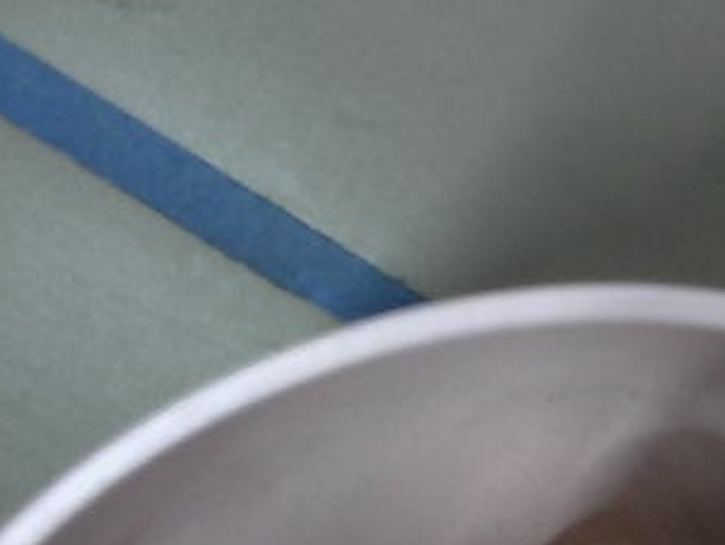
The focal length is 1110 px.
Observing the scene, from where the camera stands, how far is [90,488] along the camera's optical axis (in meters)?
0.10

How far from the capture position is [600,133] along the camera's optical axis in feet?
0.53

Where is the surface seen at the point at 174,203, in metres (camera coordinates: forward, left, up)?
(0.166, 0.027, 0.010)

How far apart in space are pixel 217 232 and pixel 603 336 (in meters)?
0.08

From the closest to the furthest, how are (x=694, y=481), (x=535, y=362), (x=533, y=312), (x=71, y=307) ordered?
1. (x=533, y=312)
2. (x=535, y=362)
3. (x=694, y=481)
4. (x=71, y=307)

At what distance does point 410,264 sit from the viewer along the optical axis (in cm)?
16.5

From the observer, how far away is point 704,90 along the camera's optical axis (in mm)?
162

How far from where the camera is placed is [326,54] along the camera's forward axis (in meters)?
0.16

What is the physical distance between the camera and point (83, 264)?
0.17m

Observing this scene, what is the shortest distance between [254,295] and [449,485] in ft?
0.13

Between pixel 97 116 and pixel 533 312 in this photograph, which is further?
pixel 97 116

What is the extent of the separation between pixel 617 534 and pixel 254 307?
0.204ft

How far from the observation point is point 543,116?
16.3 centimetres

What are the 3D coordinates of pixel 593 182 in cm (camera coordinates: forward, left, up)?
(16.3, -3.4, 1.3)

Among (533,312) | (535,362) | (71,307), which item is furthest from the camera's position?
(71,307)

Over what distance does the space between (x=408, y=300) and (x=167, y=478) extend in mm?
61

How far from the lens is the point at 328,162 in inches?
6.50

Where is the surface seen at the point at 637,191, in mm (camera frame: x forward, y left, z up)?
(163, -41, 12)

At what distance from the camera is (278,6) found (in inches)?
6.47

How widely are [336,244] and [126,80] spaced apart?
38mm

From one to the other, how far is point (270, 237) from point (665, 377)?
2.53 inches

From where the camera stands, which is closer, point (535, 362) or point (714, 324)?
point (714, 324)
